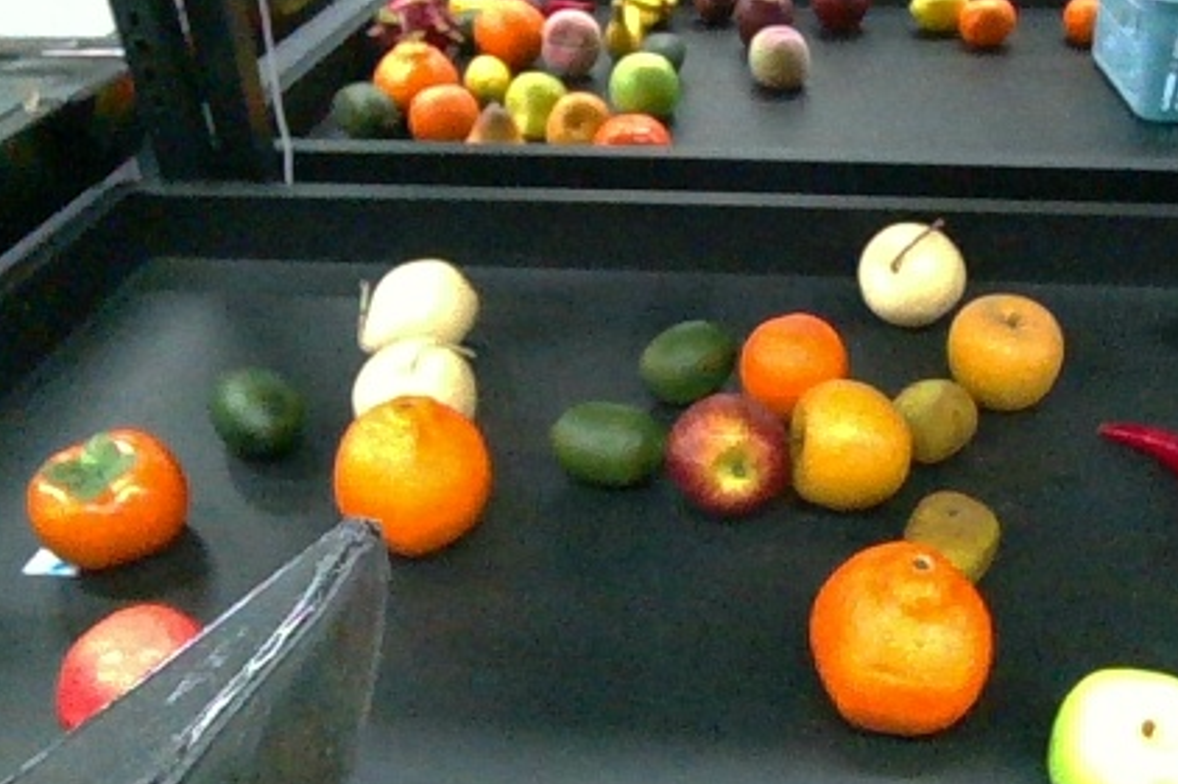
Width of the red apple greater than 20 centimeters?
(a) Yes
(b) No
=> (b)
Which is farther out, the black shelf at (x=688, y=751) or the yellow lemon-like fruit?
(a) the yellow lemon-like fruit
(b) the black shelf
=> (a)
